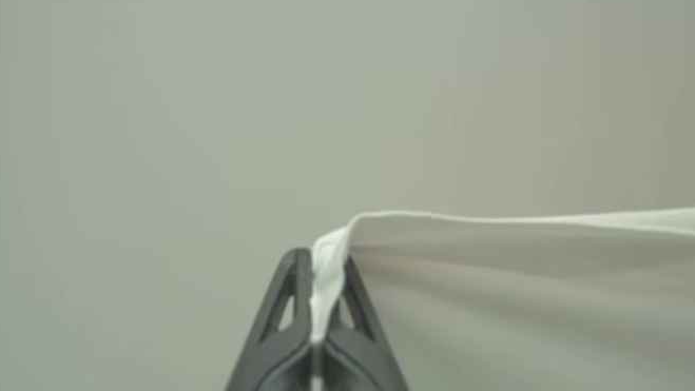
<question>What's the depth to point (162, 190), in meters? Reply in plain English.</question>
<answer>The camera sees point (162, 190) at a depth of 0.371 meters.</answer>
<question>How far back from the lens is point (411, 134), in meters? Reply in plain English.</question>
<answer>Point (411, 134) is at a depth of 0.410 meters.</answer>
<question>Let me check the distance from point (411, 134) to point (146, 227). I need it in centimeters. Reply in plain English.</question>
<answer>The real-world distance between point (411, 134) and point (146, 227) is approximately 21.4 centimeters.</answer>
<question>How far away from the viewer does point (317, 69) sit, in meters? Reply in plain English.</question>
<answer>Point (317, 69) is at a depth of 0.387 meters.</answer>
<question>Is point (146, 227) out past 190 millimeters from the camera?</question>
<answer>Yes.</answer>
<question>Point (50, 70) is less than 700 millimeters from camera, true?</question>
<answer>Yes.</answer>
